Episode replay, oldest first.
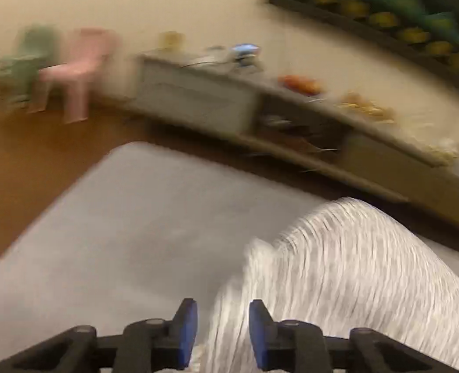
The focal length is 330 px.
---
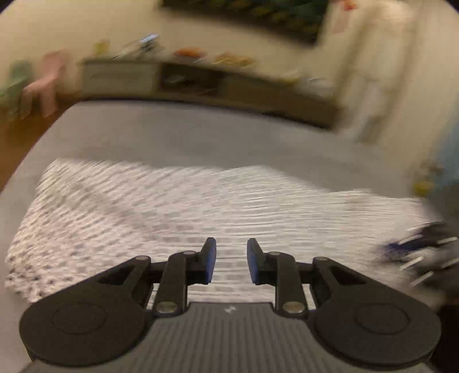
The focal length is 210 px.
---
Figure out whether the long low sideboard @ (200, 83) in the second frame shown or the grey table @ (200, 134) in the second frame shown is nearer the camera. The grey table.
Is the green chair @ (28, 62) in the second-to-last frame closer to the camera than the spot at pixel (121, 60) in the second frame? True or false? False.
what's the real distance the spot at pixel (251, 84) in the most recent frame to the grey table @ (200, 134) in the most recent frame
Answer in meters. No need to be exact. Roughly 1.2 metres.
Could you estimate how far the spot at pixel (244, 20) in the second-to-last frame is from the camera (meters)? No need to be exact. Roughly 1.6 metres.
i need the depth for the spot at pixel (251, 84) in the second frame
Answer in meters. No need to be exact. Roughly 1.4 metres.
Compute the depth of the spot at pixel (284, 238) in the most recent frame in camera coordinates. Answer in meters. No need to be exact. Roughly 0.3 metres.
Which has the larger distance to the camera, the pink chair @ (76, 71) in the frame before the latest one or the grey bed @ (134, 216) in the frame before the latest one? The pink chair.
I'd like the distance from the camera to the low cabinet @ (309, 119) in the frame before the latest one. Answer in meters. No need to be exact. Roughly 1.6 metres.
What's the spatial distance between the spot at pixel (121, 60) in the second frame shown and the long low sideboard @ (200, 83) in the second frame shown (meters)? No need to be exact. Roughly 0.7 metres.
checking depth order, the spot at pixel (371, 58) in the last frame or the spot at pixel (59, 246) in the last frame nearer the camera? The spot at pixel (59, 246) in the last frame.
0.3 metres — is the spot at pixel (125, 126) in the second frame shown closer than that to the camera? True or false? False.
